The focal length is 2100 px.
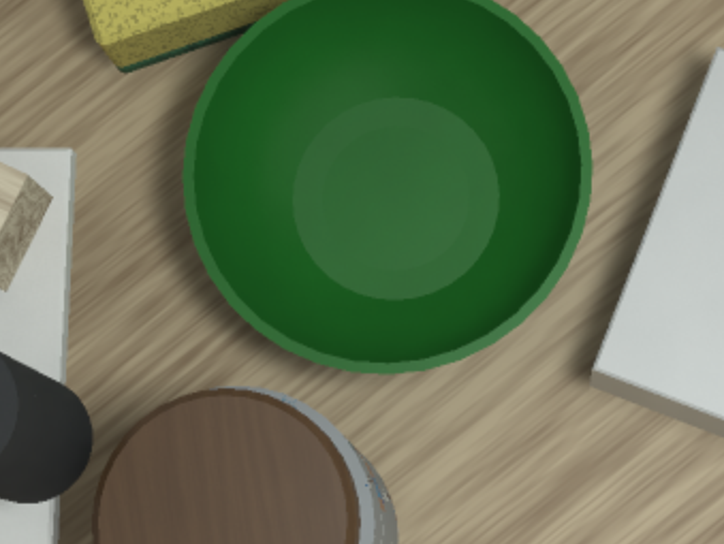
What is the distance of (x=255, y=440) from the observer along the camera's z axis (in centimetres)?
48.7

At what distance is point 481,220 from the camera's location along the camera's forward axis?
1.961ft

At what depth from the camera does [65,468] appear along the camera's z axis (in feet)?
1.66

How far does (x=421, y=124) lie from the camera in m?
0.60

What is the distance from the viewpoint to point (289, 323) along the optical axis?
577mm

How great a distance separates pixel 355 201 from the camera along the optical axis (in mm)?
602
